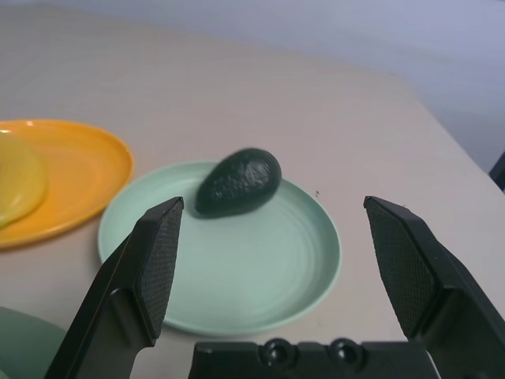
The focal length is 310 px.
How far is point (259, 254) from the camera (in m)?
0.257
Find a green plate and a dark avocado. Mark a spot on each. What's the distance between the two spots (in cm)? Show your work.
Green plate: at (268, 276), depth ≈ 24.0 cm
Dark avocado: at (236, 181), depth ≈ 25.8 cm
Gap across the image ≈ 7.8 cm
Depth gap = 25.8 - 24.0 = 1.8 cm
Straight-line distance = √(gap across the image² + depth gap²) = √(7.8² + 1.8²) = 8.0 cm
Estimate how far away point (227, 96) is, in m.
0.510
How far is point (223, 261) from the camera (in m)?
0.246
